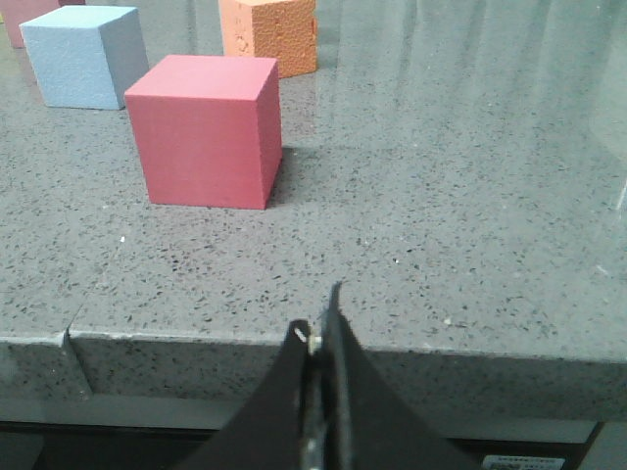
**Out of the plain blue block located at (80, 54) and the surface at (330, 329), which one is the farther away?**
the plain blue block located at (80, 54)

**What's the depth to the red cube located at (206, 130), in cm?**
roughly 22.8 cm

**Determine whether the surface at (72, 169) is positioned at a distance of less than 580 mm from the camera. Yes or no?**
yes

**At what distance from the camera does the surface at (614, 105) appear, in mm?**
roughly 358 mm

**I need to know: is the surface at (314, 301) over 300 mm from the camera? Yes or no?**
no

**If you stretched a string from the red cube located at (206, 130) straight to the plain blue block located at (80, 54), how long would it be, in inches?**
roughly 6.9 in

